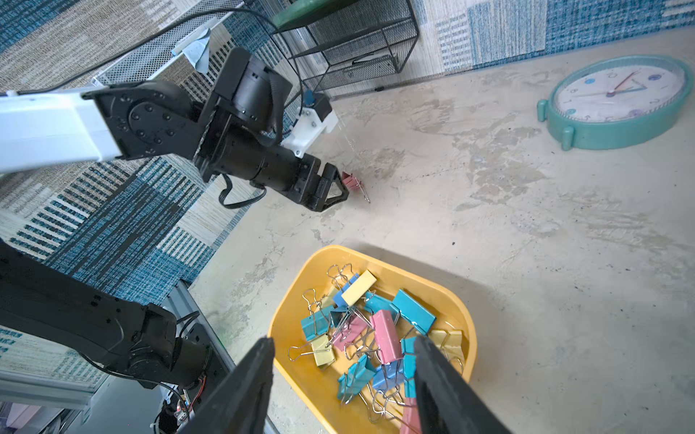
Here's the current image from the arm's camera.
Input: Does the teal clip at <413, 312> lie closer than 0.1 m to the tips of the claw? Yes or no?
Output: no
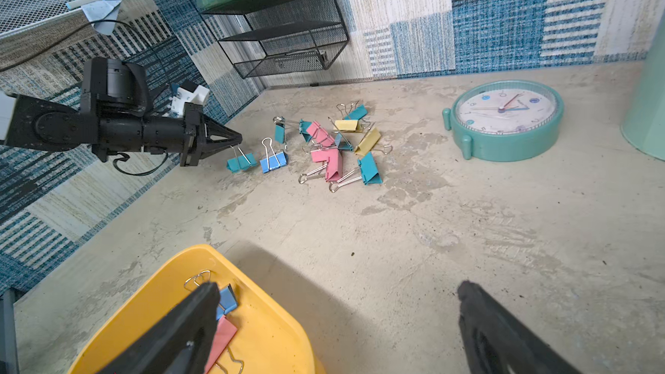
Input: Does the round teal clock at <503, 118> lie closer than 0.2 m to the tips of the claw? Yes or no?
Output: no
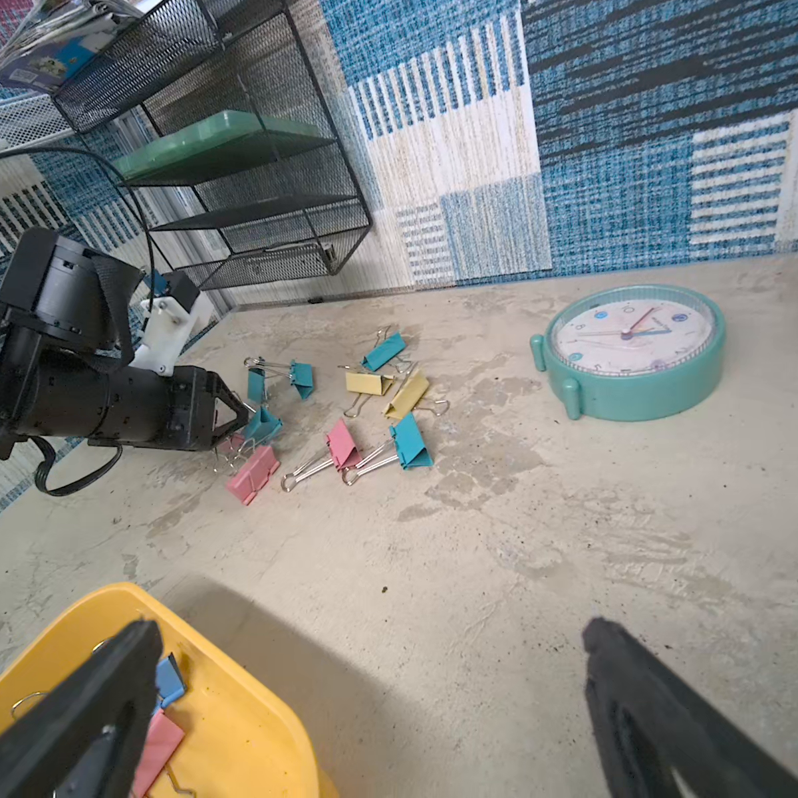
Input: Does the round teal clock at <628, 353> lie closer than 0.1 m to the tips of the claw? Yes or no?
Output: no
